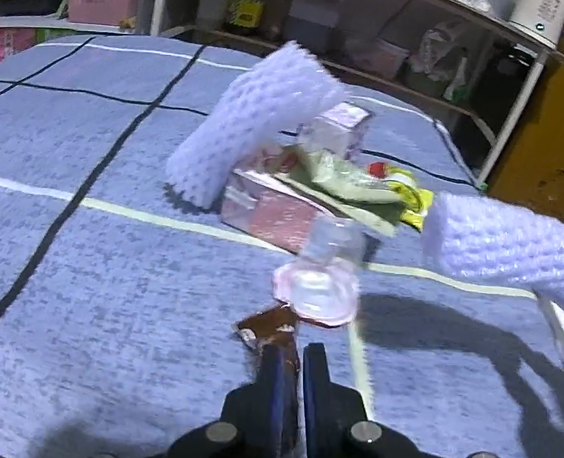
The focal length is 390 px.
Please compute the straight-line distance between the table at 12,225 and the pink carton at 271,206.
149 mm.
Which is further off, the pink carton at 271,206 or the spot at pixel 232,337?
The pink carton at 271,206.
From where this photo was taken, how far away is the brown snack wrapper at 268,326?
170 mm.
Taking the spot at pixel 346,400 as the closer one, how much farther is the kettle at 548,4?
593 mm.
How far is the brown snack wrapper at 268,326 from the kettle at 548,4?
1049 mm.
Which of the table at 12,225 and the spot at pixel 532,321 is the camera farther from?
The spot at pixel 532,321.
